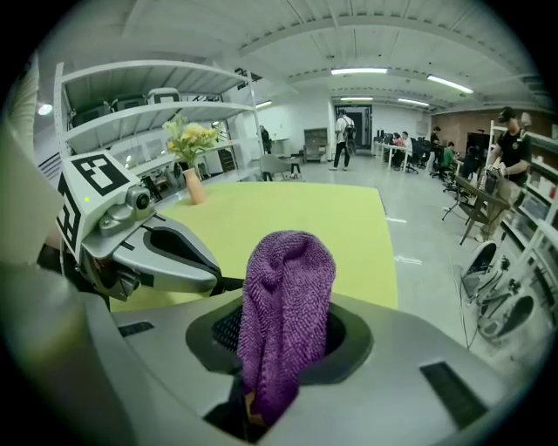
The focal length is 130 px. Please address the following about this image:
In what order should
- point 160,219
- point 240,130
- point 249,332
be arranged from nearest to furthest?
point 249,332 < point 160,219 < point 240,130

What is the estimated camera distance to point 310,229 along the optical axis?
24.2 centimetres

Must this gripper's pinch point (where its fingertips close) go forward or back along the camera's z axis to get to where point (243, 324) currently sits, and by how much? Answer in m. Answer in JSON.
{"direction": "back", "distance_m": 0.039}

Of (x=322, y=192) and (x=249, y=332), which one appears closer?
(x=249, y=332)

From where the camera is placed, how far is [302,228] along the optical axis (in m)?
0.249

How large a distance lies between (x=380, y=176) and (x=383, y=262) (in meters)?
3.782

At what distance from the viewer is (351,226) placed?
0.231 meters

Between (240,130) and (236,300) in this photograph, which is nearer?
(236,300)

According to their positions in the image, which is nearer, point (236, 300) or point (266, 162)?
point (236, 300)

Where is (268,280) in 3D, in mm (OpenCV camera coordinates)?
(-7, 34, 74)

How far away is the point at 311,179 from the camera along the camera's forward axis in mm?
3101

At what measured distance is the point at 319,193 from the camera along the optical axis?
0.369m

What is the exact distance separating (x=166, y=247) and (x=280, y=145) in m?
5.573

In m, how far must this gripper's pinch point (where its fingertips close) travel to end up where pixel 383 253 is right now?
0.173

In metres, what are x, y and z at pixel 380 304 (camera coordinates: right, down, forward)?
(0.111, 0.092, 0.112)

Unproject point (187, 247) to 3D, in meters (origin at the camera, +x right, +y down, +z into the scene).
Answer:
(-0.106, 0.029, 0.131)

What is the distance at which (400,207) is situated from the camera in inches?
62.96

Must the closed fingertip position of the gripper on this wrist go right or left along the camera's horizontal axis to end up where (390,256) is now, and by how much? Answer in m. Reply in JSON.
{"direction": "right", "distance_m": 0.169}

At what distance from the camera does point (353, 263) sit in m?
0.166

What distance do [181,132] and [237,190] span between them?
30.5 centimetres

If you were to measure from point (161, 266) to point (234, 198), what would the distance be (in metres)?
0.371

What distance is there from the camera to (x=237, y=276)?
0.573 ft

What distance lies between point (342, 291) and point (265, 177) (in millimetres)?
1465

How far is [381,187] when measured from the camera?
2246mm

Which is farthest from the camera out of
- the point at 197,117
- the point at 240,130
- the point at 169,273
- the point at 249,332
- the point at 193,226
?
the point at 240,130

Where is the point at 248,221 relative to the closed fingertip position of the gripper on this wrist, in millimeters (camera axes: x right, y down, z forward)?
(-68, -54, 191)

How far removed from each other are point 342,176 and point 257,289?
355.0 centimetres
